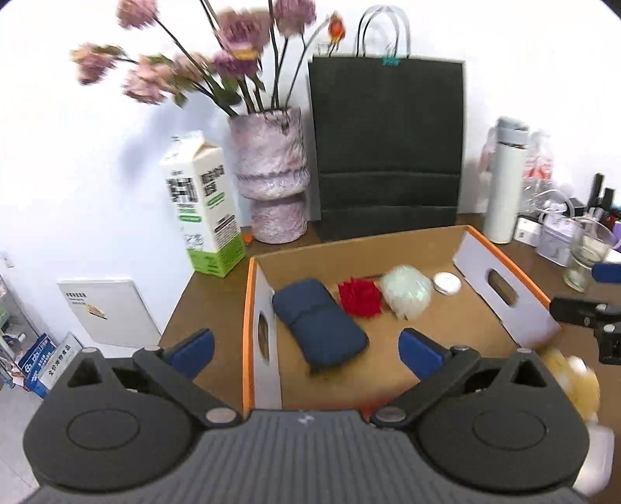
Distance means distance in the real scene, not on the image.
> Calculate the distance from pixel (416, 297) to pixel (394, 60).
approximately 35.5 cm
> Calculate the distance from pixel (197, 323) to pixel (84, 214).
approximately 58.2 cm
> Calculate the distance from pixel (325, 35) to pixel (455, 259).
approximately 44.5 cm
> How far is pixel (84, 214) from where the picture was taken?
approximately 62.9 cm
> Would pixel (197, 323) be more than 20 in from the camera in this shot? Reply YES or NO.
NO
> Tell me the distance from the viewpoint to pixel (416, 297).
approximately 32.0 cm
